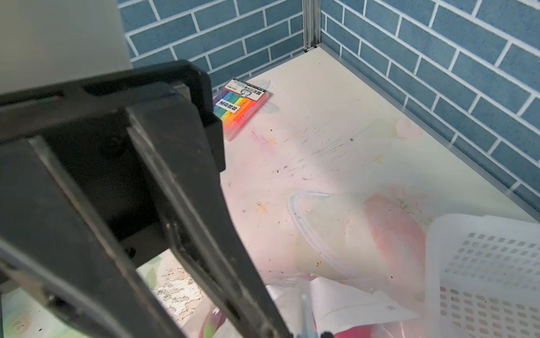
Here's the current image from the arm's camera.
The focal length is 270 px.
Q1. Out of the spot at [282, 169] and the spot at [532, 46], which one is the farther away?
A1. spot at [282, 169]

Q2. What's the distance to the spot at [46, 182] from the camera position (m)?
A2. 0.072

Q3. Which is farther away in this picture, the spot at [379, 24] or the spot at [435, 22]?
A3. spot at [379, 24]

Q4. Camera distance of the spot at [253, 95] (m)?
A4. 0.583

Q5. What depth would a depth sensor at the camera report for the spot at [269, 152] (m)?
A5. 0.511

